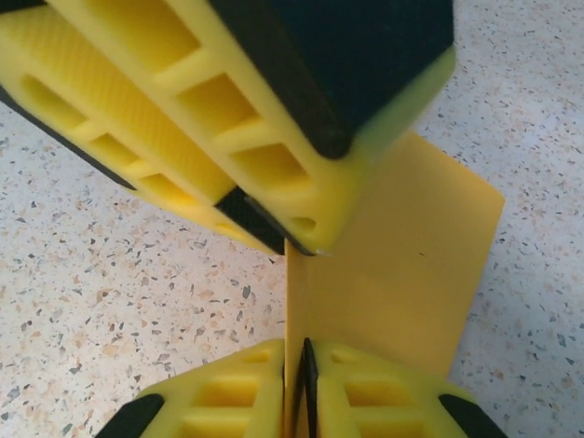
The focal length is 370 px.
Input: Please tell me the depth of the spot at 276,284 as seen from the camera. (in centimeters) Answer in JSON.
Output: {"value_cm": 14.0}
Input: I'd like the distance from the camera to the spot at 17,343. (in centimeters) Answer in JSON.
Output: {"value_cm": 12.1}
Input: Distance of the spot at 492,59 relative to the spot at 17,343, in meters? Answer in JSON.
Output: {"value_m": 0.286}
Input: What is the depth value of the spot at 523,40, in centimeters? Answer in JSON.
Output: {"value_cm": 24.7}
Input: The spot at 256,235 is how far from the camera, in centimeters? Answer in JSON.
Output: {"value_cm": 7.4}
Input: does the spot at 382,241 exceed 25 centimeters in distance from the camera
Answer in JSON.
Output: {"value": false}
